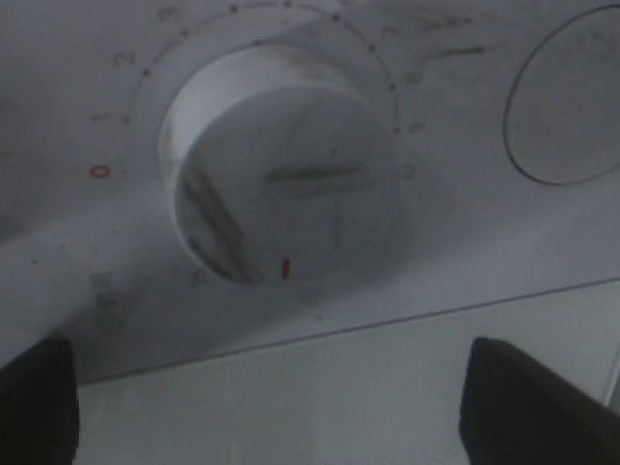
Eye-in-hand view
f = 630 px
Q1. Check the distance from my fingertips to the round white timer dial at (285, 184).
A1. 4.5 cm

